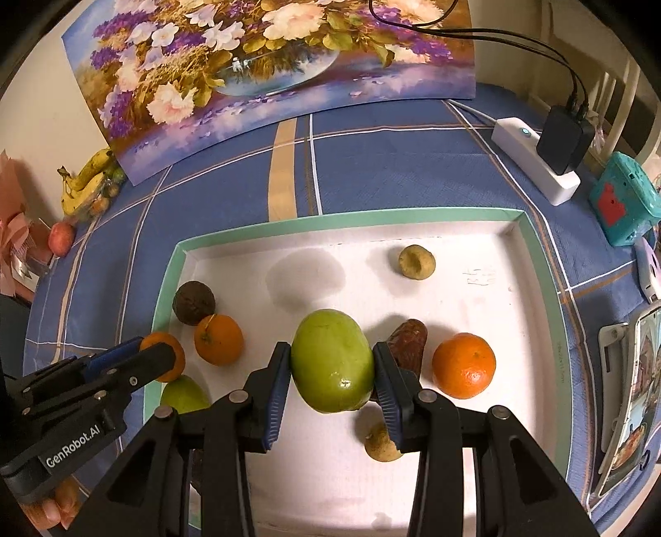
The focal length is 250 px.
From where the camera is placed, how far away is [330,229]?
0.598ft

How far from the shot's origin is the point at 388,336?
0.158 metres

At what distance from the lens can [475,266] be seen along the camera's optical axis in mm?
165

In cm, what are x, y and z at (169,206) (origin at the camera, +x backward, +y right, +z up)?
(-26.3, -20.3, 9.7)

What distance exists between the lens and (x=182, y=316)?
16.6 cm

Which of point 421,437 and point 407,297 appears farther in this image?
point 407,297

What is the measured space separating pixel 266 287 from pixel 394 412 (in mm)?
140

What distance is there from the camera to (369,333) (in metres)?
0.161

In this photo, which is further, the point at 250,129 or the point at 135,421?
the point at 250,129

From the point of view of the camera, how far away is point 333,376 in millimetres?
93

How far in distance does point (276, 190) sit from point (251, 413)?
0.203 metres

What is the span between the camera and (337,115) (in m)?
0.276

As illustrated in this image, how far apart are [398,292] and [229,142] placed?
0.309 meters

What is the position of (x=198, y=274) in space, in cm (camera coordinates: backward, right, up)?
(-20.8, -11.8, 0.8)

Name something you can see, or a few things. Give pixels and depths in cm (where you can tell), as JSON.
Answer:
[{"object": "green mango", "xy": [333, 359], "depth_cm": 9.5}, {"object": "black adapter", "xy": [563, 140]}, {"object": "teal box", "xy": [622, 203]}, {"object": "date", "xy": [409, 343], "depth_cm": 13.3}, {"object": "brown avocado", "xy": [193, 302], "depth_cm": 16.7}, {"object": "flower painting", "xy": [265, 70], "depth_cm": 23.2}]

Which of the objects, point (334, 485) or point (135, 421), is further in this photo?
point (135, 421)

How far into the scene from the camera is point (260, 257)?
0.201 m
